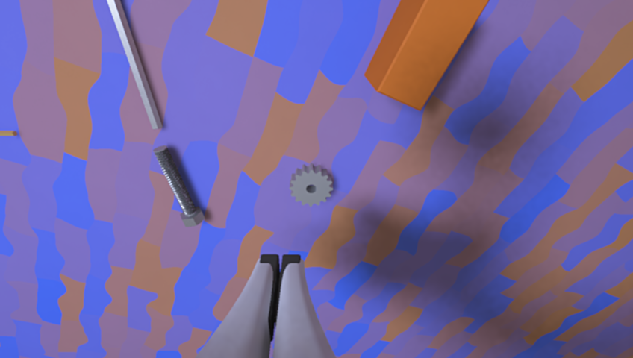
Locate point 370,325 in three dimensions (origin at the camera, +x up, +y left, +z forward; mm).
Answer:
(-135, -50, 271)

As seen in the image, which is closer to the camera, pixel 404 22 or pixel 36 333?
pixel 404 22

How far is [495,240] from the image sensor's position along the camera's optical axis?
0.720 ft

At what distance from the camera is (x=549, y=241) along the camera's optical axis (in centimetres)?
22.2

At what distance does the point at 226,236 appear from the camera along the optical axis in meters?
0.209

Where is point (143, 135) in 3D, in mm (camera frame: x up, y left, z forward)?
(25, 98, 168)

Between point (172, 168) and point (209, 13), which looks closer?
point (209, 13)

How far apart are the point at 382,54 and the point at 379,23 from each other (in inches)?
0.75

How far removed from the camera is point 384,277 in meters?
0.237

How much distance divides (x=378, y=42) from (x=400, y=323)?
0.240 meters

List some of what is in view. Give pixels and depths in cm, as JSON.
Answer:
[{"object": "bolt", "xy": [178, 188], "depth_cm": 17.6}, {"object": "block", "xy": [420, 47], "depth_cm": 11.6}, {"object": "gear", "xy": [310, 191], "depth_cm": 18.4}]

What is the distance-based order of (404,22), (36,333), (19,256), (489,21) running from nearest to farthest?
1. (404,22)
2. (489,21)
3. (19,256)
4. (36,333)

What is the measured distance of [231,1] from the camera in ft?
0.444

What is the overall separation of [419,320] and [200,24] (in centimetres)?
28.2

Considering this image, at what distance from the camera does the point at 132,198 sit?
0.623 ft

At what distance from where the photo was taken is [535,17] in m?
0.143

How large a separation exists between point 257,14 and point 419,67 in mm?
79

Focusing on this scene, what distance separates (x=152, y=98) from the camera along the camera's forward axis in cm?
15.5
